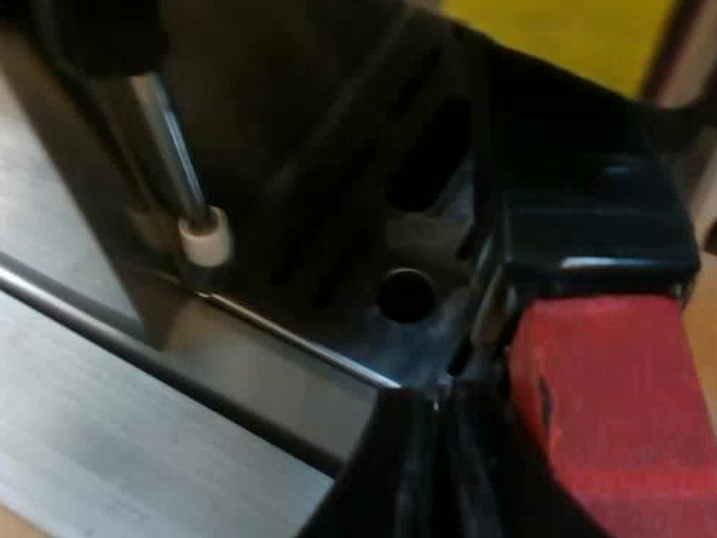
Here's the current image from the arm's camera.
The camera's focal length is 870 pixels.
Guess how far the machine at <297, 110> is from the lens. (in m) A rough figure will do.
0.28 m.
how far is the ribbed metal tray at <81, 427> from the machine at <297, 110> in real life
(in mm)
115 mm.
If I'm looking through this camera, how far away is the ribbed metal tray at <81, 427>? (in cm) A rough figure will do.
26 cm.
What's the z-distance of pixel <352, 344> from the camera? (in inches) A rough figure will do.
10 in.
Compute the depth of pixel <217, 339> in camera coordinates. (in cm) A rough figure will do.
27 cm.
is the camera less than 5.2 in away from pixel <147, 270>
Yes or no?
No.
